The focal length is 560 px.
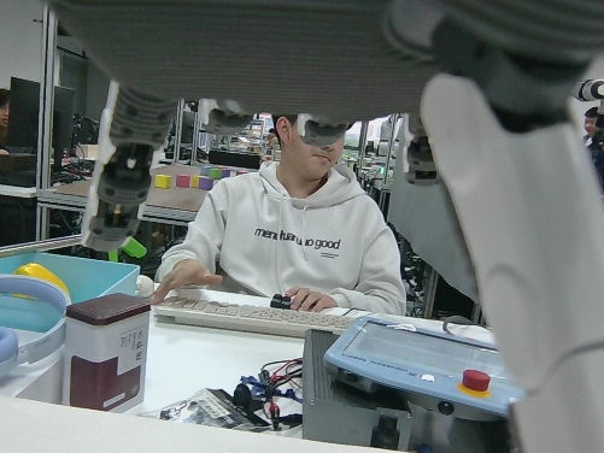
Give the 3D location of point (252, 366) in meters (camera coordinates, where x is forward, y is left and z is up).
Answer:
(0.833, 0.075, -0.213)

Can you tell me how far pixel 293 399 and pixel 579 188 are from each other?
2.320 feet

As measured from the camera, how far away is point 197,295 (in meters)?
1.121

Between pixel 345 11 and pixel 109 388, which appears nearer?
pixel 345 11

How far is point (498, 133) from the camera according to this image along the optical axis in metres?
0.073

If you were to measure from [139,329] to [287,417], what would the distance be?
8.23 inches

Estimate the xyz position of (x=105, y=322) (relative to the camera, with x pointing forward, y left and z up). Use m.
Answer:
(0.597, 0.215, -0.105)

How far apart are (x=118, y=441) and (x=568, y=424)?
18.02 inches

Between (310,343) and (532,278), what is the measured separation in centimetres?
73.7

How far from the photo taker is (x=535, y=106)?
0.233 feet

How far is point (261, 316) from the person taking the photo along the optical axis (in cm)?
98.8

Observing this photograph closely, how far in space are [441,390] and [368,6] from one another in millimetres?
581

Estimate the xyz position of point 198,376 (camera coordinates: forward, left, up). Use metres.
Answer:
(0.775, 0.147, -0.213)

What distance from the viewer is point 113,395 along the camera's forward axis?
0.631 meters

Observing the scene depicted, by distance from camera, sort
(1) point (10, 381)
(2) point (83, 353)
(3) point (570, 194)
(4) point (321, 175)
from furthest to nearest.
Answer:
1. (4) point (321, 175)
2. (2) point (83, 353)
3. (1) point (10, 381)
4. (3) point (570, 194)

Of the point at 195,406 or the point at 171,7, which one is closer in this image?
the point at 171,7

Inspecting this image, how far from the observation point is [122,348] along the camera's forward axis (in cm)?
63.0

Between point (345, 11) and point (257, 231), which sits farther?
point (257, 231)

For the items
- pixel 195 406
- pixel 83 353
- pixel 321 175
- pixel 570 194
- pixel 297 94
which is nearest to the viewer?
pixel 570 194

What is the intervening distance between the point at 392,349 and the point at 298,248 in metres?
0.676

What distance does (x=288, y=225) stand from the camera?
1386 mm

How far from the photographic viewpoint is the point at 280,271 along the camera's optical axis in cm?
137.8

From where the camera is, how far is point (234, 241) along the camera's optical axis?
55.60 inches
